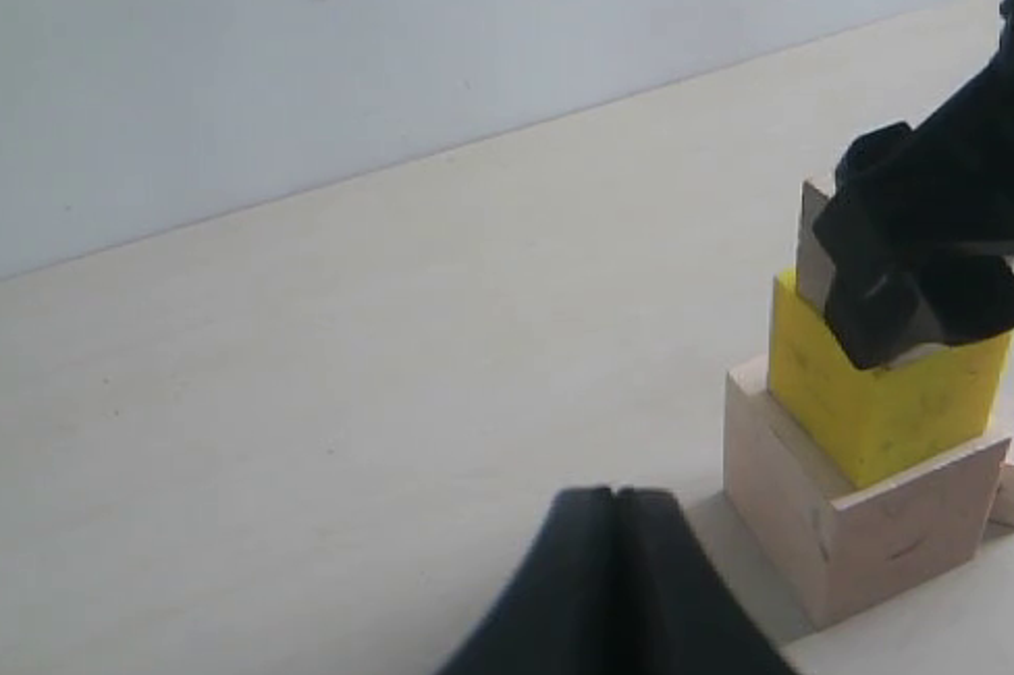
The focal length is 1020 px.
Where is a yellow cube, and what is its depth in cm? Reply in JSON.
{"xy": [877, 420], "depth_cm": 34.8}
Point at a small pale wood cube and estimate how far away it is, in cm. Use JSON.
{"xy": [850, 547], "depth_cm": 38.5}
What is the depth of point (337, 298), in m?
0.588
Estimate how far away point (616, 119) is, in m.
0.719
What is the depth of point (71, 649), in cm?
42.9
